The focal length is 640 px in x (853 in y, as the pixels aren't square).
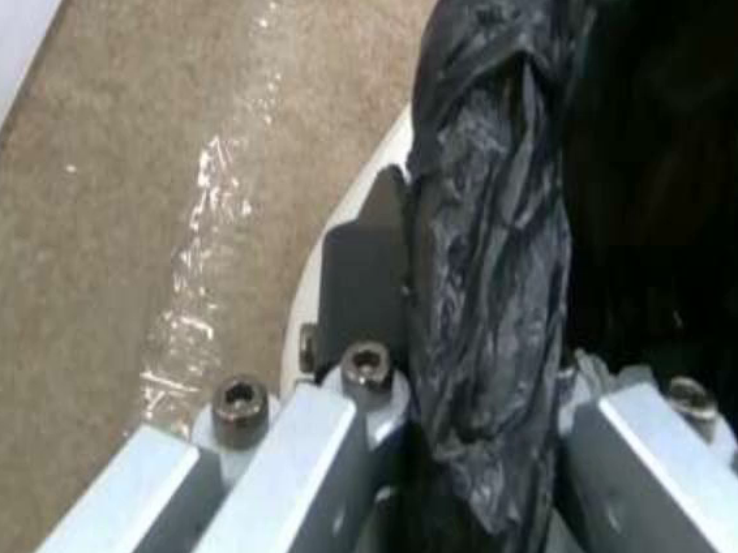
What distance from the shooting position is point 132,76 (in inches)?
18.99

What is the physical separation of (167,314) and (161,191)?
7.3cm

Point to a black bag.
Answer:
(489, 268)

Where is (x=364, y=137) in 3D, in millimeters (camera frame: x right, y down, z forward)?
(-4, -81, 492)

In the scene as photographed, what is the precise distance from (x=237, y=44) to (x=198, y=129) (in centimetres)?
6.9

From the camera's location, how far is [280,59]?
1.661 feet

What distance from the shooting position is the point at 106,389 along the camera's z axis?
0.402m

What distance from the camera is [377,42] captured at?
1.725ft

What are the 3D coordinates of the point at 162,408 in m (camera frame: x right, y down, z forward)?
(-0.130, 0.062, 0.403)

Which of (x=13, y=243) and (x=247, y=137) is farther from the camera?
(x=247, y=137)

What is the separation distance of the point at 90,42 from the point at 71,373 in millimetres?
204

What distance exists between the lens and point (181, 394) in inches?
16.07

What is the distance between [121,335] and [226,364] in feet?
0.227

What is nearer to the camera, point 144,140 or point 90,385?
point 90,385

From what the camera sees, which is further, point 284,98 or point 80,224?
point 284,98

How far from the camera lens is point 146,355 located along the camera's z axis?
16.25 inches

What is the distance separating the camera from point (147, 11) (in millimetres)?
505

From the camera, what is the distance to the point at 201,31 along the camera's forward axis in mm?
505
